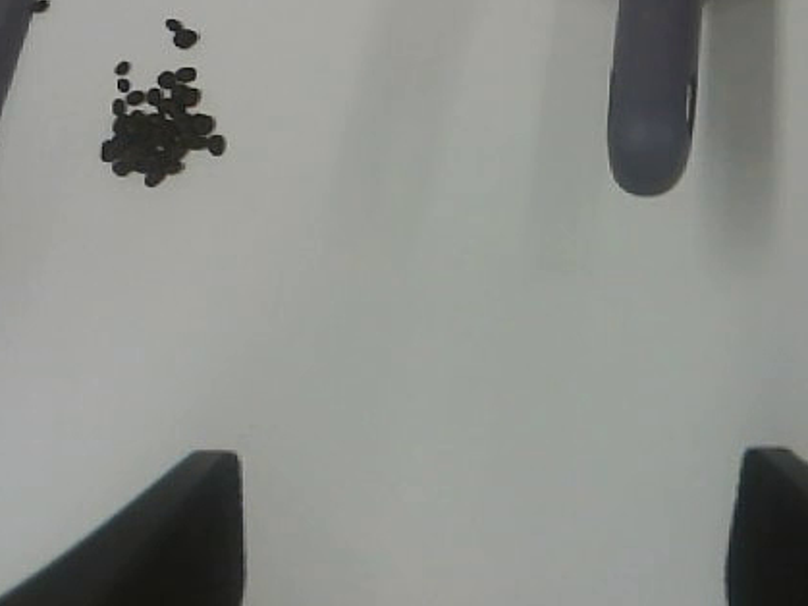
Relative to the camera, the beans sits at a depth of 48.8 centimeters.
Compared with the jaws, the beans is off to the left.
